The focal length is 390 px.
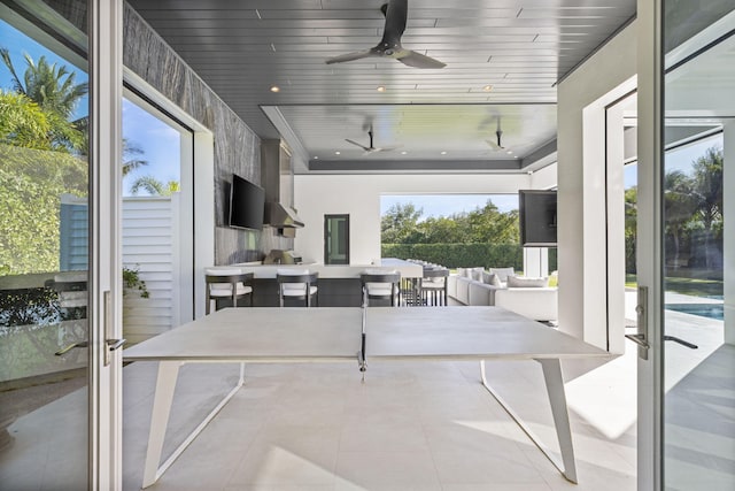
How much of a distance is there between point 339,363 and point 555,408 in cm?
233

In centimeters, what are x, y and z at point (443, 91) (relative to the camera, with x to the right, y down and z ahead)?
(99, -200, 512)

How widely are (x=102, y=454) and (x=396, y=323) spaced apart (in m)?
1.49

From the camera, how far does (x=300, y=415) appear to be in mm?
2688

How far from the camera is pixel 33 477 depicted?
1180mm

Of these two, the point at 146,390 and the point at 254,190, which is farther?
the point at 254,190

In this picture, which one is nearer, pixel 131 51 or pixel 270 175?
pixel 131 51

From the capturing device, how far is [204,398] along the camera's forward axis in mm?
3004

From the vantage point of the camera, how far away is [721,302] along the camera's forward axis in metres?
1.14

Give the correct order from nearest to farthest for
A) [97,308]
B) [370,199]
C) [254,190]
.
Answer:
[97,308]
[254,190]
[370,199]

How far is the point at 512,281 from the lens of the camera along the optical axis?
6348 mm

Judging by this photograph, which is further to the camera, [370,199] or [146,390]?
[370,199]

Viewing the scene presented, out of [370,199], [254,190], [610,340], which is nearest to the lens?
[610,340]

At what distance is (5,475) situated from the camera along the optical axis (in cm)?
112

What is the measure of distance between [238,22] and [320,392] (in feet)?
10.6

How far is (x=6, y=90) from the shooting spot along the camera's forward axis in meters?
1.14

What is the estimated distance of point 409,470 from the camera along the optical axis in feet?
6.61

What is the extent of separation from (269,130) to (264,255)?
232cm

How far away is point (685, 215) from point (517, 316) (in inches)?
57.2

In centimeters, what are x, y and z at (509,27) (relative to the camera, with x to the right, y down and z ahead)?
(130, -199, 359)

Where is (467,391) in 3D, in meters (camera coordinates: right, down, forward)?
(0.80, 1.17, 3.14)

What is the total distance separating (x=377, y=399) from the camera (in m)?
2.98

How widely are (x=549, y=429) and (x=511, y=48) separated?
3.53 meters
